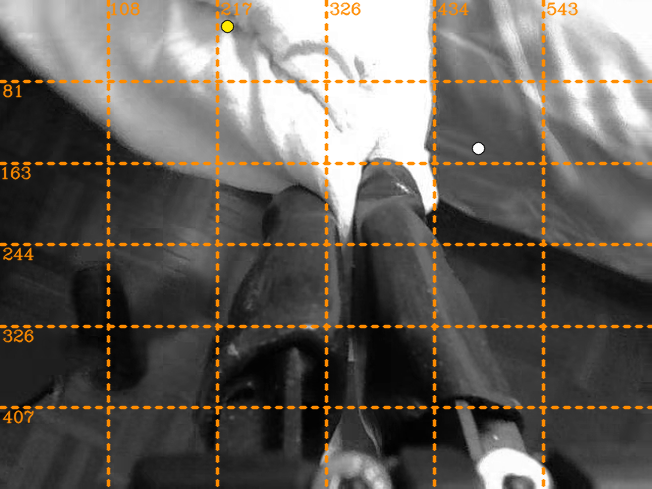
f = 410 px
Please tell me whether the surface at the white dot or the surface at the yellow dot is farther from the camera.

The surface at the white dot

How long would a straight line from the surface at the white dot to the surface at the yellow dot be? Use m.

0.279 m

